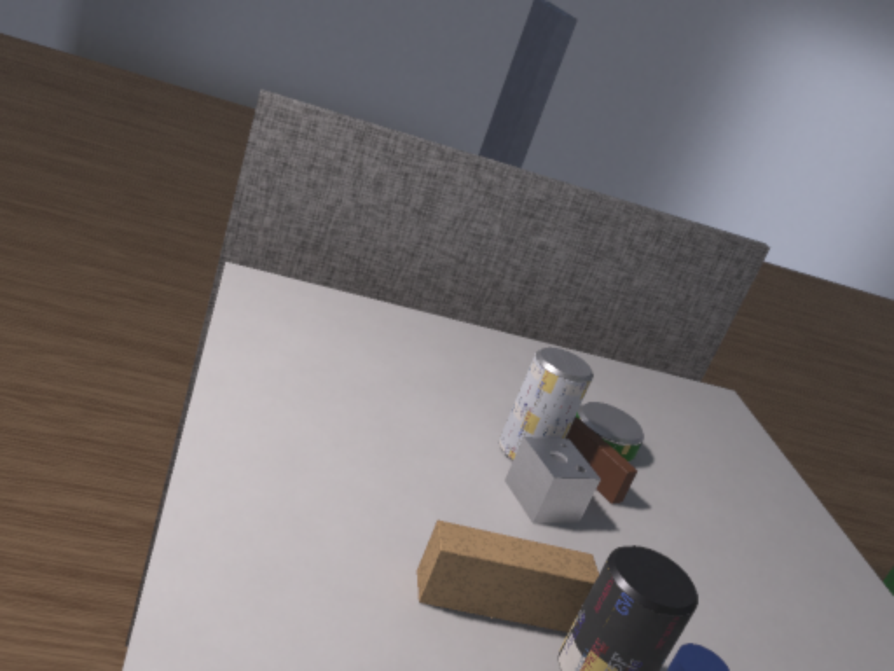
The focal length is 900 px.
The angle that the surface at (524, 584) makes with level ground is 90 degrees.
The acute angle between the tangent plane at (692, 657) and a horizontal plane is 0 degrees.
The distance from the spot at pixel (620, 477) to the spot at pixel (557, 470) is 4.4 in.
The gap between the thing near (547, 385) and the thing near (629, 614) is 9.6 in.
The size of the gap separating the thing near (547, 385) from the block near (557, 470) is 0.6 in.
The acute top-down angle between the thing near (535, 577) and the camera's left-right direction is 5 degrees.
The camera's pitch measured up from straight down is 66 degrees.
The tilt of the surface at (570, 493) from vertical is 0 degrees.
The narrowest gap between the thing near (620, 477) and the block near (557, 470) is 2.0 in.
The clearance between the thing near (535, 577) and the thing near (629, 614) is 0.3 in.
